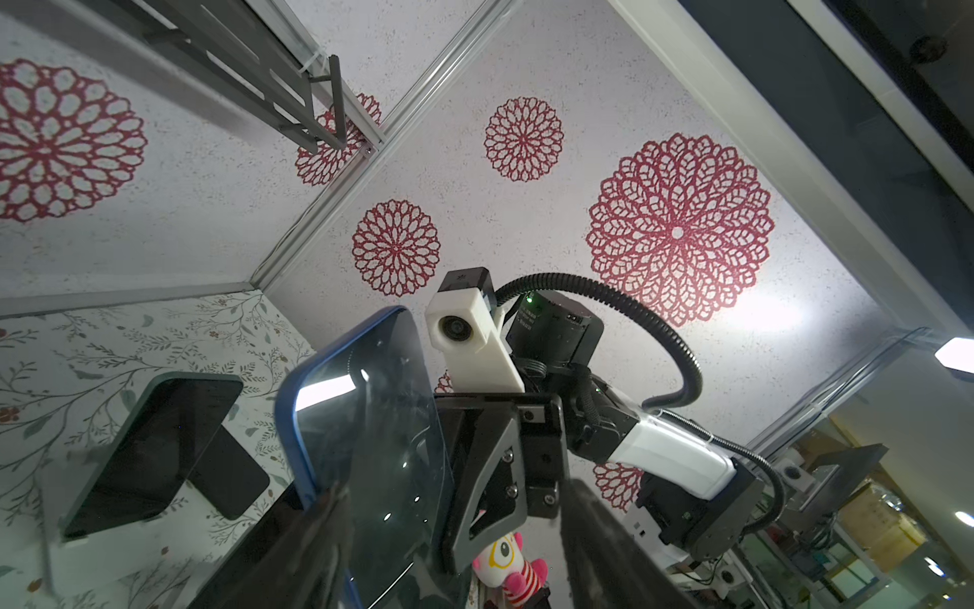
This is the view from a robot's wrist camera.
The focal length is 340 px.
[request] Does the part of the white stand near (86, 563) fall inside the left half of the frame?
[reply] Yes
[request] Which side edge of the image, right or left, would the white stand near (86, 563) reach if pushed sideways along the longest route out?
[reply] Right
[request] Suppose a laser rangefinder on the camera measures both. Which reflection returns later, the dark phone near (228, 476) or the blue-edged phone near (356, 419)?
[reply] The dark phone
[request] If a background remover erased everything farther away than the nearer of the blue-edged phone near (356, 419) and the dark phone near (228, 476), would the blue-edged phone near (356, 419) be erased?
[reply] No
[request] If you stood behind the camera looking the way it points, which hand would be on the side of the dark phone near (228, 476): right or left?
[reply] Left
